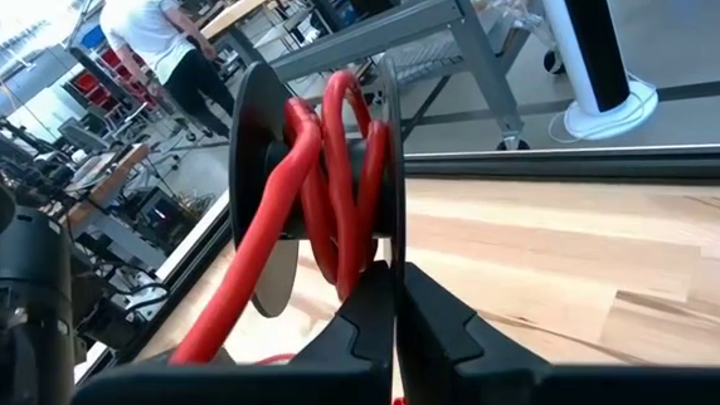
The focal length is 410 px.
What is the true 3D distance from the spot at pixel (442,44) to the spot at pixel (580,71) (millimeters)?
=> 476 mm
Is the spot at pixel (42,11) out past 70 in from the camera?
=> yes
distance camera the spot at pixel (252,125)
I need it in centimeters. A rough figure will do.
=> 11 cm
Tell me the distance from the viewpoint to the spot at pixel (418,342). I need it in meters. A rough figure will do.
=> 0.08 m
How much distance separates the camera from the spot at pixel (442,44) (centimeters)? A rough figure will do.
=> 149 cm
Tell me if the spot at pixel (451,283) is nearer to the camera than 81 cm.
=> yes
